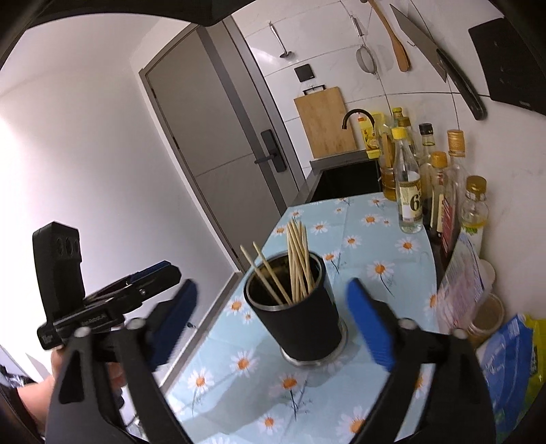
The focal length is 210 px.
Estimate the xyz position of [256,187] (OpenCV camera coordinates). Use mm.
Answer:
(-99, -272, 1444)

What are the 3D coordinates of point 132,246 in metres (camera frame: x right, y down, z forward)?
(-0.933, 0.132, 1.183)

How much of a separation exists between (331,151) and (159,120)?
1316mm

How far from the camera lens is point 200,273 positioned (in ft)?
5.473

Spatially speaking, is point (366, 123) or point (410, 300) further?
point (366, 123)

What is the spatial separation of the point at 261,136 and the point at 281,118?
0.568ft

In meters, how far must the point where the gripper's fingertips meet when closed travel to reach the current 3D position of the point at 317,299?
0.111

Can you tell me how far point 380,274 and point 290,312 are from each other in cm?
26.1

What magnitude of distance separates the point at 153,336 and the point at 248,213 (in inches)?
61.17

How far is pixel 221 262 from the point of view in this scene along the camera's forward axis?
1920 mm

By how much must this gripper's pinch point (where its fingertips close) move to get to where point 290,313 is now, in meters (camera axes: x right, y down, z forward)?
(0.020, 0.056, 0.082)

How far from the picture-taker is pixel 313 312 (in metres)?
0.220

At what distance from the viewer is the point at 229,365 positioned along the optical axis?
32.5 centimetres

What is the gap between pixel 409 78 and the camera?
0.385 m

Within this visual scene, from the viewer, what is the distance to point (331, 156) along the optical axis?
42.88 inches

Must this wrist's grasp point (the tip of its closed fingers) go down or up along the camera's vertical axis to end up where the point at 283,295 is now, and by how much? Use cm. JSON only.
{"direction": "down", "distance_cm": 6.2}

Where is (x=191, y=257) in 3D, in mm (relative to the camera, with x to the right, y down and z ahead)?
(-649, 253, 1617)

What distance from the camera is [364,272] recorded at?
0.401m

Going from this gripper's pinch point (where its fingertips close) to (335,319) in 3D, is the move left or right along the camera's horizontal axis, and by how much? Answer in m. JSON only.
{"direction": "right", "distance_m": 0.087}

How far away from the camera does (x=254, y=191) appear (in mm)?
1471

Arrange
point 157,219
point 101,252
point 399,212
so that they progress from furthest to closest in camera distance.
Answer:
point 157,219
point 101,252
point 399,212

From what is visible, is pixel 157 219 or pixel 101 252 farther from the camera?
pixel 157 219

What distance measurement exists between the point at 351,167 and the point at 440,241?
754mm

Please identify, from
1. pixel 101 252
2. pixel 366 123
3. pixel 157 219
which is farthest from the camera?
pixel 157 219

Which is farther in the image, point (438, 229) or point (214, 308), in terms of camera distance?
point (214, 308)

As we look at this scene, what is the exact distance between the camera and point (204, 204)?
5.554 ft

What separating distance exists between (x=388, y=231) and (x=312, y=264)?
1.050 feet
